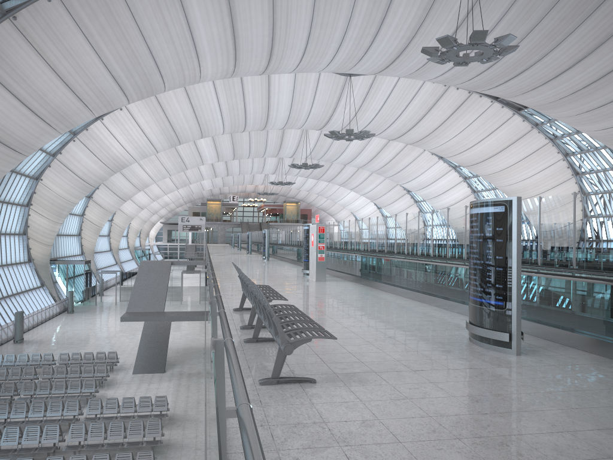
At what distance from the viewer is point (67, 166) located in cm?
4155

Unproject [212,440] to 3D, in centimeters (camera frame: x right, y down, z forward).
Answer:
(-20, 46, 115)

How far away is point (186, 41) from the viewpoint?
2595 centimetres

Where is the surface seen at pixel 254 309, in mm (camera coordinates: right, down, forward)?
(-782, 1183, 7921)

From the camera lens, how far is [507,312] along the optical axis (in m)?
6.35

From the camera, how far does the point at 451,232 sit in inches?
541

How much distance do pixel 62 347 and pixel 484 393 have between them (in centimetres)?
3025

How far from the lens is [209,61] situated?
93.1 feet

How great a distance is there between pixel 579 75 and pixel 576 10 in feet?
17.2

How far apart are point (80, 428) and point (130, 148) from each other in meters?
32.0

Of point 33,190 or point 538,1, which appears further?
point 33,190

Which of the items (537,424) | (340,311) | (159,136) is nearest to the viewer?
(537,424)

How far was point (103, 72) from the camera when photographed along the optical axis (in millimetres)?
25654

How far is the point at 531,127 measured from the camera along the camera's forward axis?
4598 cm

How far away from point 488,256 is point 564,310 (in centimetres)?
148

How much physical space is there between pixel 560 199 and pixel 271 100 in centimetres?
3637

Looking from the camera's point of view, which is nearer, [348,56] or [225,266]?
[225,266]

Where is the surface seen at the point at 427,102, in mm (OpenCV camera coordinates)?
(10222, -10780, 44986)

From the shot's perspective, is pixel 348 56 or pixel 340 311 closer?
pixel 340 311

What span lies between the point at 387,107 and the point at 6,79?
1196 inches

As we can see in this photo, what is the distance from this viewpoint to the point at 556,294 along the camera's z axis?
23.9 feet

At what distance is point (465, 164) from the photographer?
5354cm

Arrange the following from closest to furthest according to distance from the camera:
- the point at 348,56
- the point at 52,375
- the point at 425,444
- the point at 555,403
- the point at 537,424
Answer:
the point at 425,444 < the point at 537,424 < the point at 555,403 < the point at 52,375 < the point at 348,56
